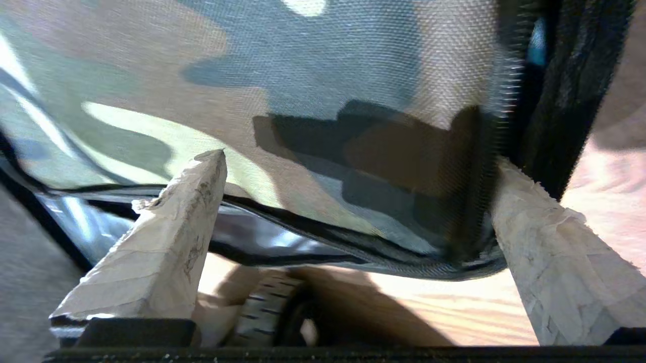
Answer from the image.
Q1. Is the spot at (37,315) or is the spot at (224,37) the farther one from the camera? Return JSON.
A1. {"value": "spot at (37,315)"}

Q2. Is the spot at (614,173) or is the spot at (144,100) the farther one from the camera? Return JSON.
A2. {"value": "spot at (614,173)"}

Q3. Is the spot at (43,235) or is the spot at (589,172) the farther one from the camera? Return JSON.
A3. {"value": "spot at (43,235)"}

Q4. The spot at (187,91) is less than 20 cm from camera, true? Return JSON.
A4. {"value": true}

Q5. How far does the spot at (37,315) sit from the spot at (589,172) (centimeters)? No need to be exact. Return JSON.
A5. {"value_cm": 83}

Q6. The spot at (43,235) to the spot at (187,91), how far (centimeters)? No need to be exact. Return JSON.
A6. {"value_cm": 64}

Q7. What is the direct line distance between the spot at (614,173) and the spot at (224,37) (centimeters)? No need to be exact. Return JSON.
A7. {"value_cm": 31}

